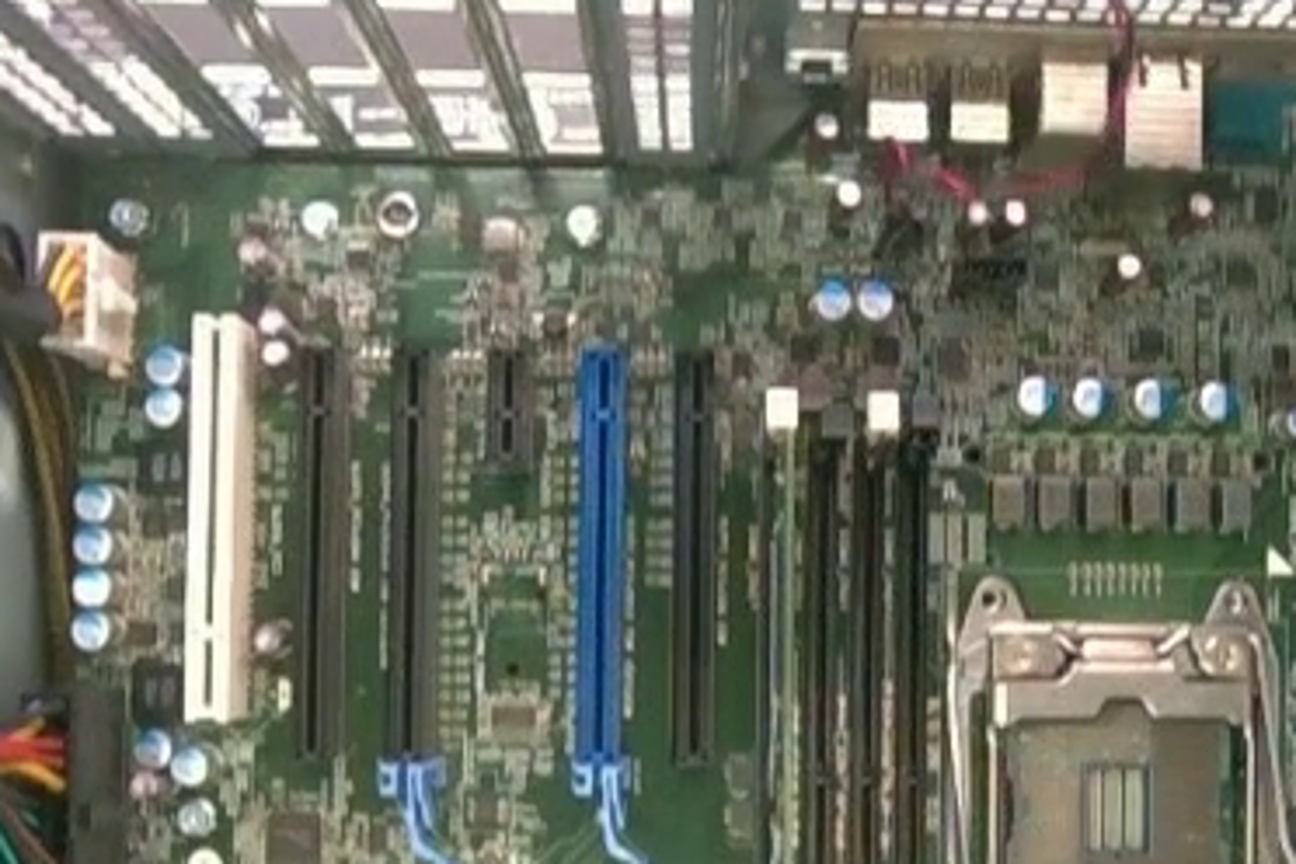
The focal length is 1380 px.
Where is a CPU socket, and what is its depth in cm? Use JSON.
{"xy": [1123, 858], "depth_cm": 30.9}
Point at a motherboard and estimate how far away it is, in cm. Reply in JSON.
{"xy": [851, 607], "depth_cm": 30.8}
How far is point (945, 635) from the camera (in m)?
0.309
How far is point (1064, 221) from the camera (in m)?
0.315
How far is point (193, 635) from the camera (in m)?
0.287
